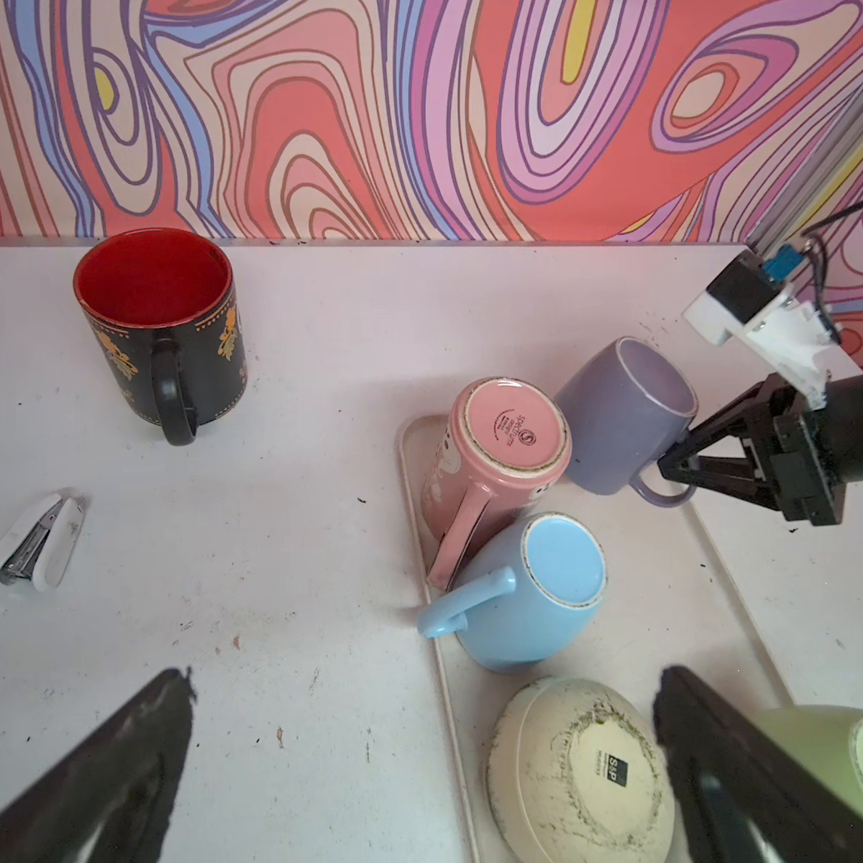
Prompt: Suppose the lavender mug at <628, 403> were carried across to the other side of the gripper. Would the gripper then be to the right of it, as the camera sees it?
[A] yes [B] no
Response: A

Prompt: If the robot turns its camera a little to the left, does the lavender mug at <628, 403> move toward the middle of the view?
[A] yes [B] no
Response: B

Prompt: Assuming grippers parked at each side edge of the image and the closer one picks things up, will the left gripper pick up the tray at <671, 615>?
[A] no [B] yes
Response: A

